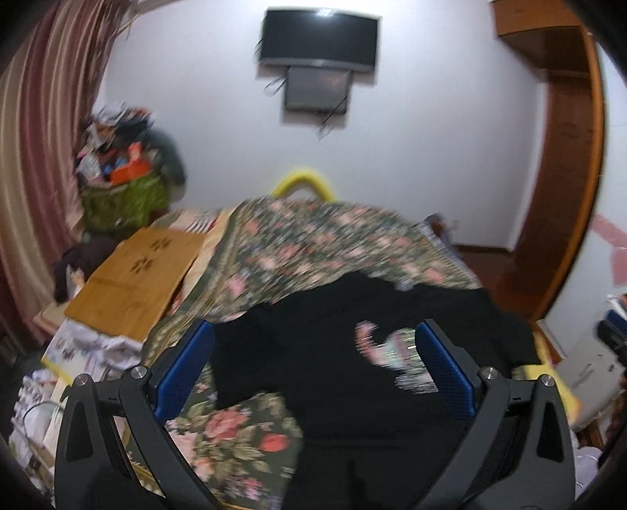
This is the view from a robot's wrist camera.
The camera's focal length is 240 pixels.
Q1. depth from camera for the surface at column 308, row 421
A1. 0.211 metres

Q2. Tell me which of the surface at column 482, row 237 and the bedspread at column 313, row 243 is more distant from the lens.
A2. the surface at column 482, row 237

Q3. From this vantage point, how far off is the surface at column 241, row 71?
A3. 1.179 metres

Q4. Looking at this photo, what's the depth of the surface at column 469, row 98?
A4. 1.266 metres

